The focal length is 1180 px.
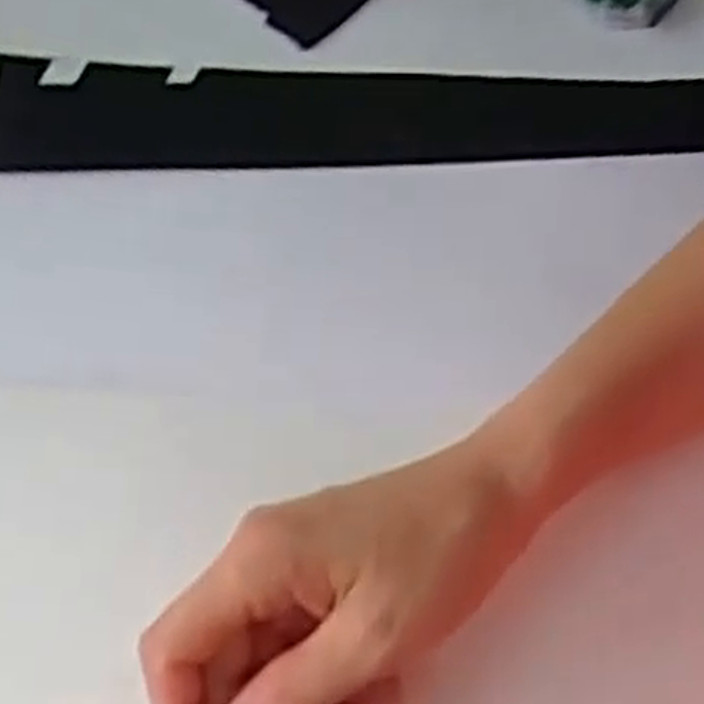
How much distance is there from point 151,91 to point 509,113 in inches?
6.38

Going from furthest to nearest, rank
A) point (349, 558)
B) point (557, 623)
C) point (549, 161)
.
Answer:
1. point (549, 161)
2. point (557, 623)
3. point (349, 558)

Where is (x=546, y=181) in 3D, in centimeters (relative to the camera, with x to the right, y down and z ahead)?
(8.6, -7.5, 51.3)

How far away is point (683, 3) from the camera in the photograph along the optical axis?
0.54 m

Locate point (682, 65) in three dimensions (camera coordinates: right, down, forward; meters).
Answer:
(0.151, -0.131, 0.525)

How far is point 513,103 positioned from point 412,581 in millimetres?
262

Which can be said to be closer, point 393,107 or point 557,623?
point 557,623

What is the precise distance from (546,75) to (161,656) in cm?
31.1

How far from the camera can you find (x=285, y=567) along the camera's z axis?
0.36 metres

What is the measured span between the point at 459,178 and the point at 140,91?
5.85 inches

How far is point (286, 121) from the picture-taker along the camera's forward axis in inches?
21.25

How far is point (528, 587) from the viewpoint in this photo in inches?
17.37

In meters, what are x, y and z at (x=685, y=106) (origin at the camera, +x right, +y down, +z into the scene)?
(0.154, -0.114, 0.530)

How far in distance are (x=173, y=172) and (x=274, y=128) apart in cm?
6.0

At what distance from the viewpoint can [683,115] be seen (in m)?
0.53

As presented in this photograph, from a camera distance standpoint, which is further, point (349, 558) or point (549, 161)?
point (549, 161)

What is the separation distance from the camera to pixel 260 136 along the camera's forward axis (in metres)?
0.54

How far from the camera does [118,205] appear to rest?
51.0 cm

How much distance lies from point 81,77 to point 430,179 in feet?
0.53

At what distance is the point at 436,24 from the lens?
1.752 ft

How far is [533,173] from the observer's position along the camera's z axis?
0.51 m

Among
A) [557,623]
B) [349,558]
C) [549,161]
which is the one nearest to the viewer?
[349,558]
